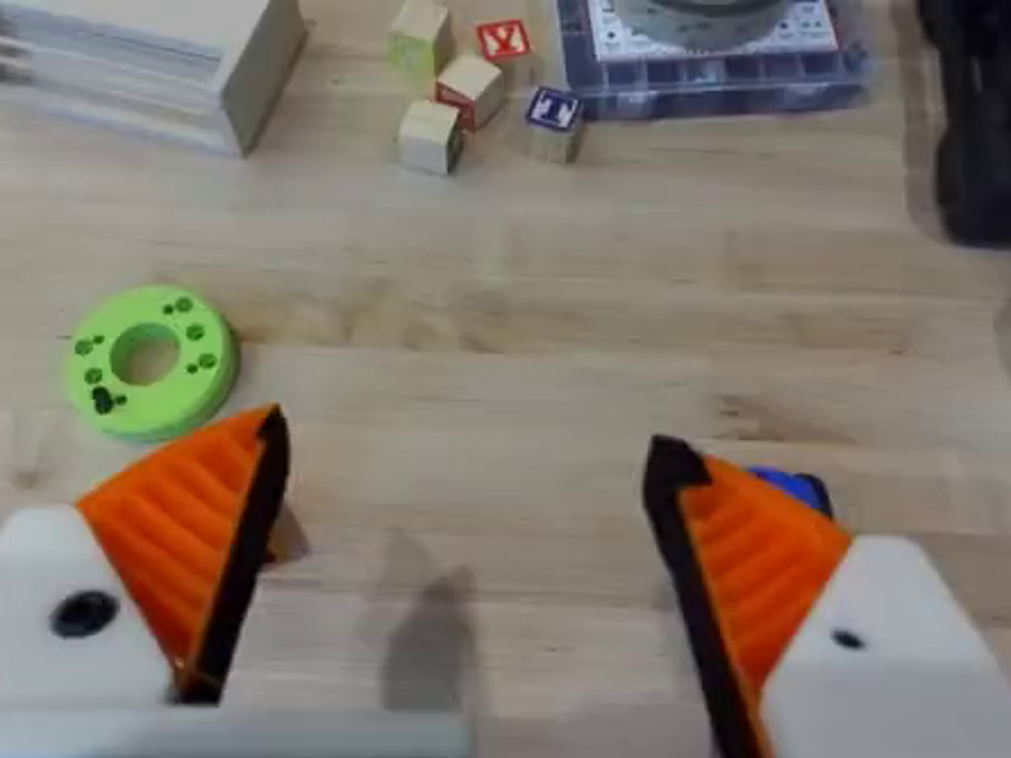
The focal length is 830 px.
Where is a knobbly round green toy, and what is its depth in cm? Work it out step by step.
Pixel: (146, 411)
Edges: (92, 423), (207, 307)
Size in the image = sqrt((207 - 92)**2 + (423 - 307)**2) = 163 px
True size ~ 8.5 cm
Depth = focal length * true size / size in the image = 830 * 8.5 / 163 = 43.3 cm
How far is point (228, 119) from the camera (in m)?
0.489
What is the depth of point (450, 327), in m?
0.472
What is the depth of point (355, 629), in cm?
40.8
